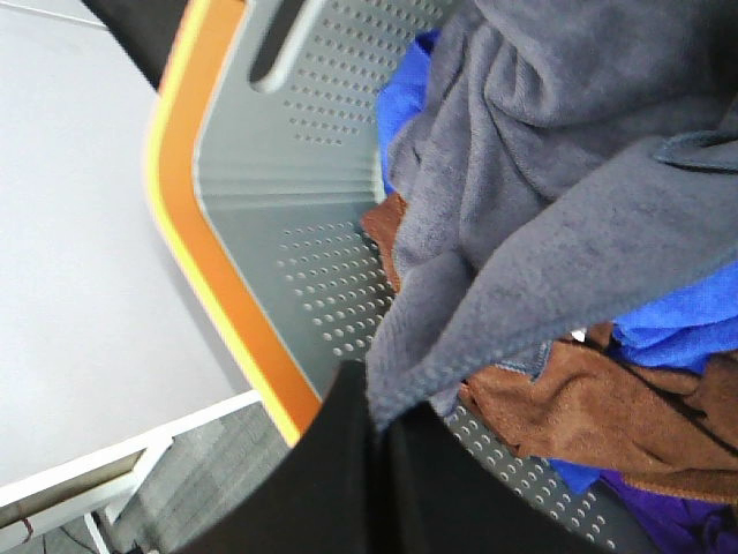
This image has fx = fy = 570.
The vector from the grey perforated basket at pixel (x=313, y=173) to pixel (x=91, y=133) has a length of 23.6 centimetres.
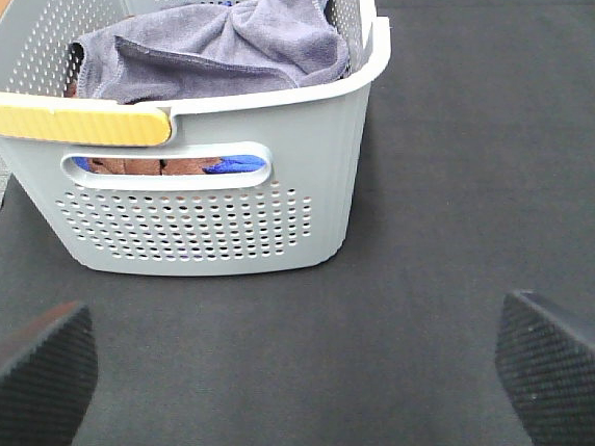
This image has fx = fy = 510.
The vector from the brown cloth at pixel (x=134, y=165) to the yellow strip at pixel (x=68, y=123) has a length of 15.2 centimetres.
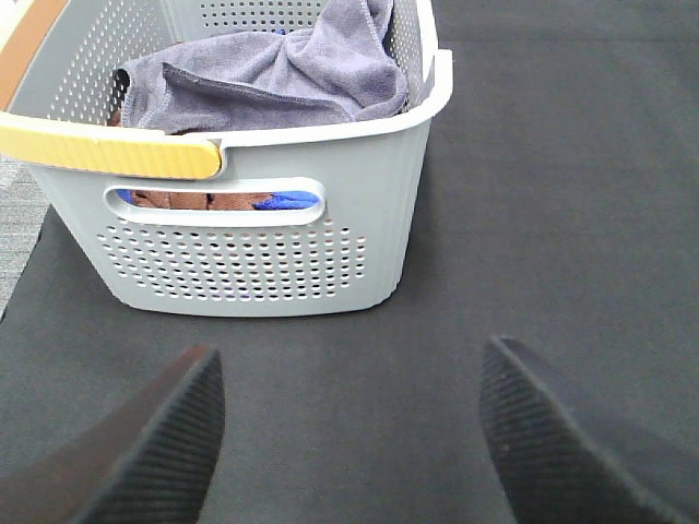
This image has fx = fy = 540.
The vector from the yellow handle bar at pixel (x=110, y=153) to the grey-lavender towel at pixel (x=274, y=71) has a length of 26.6 centimetres.
